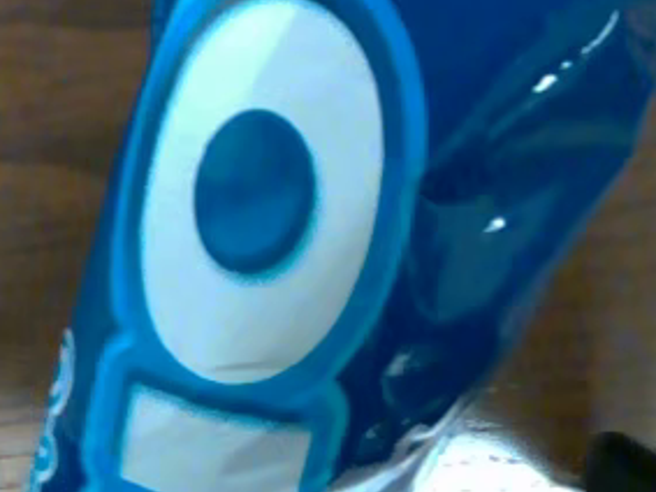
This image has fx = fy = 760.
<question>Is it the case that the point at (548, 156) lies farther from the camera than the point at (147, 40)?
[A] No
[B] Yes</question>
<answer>[A] No</answer>
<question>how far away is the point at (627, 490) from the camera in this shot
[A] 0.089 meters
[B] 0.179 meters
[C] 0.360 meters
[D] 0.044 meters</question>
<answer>[A] 0.089 meters</answer>
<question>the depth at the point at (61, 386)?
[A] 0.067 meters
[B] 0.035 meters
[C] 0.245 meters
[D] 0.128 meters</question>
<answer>[A] 0.067 meters</answer>
